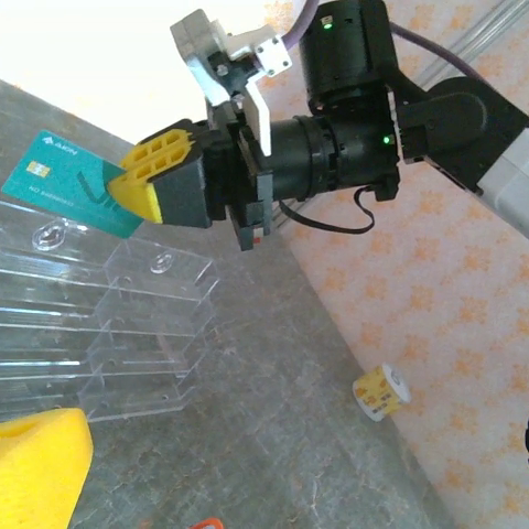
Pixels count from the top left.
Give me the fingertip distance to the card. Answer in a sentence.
The Euclidean distance from the gripper fingertips to the card is 24.8 cm.

